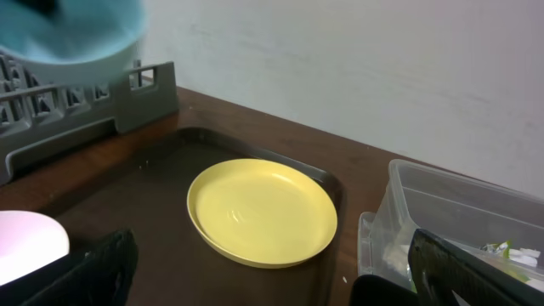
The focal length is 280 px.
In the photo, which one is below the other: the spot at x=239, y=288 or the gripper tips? In the photo, the spot at x=239, y=288 is below the gripper tips.
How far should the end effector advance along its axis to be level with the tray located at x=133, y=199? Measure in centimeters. 21 centimeters or so.
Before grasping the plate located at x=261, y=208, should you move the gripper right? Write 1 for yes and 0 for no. 0
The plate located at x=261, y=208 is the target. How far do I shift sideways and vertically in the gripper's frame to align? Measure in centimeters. Move 1 centimeter left and 14 centimeters down.
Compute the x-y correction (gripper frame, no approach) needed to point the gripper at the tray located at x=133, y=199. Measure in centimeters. It's 17 centimeters left and 12 centimeters down.
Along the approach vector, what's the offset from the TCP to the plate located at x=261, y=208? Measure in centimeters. 22 centimeters forward.
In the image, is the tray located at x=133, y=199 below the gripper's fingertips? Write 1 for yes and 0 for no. 0.
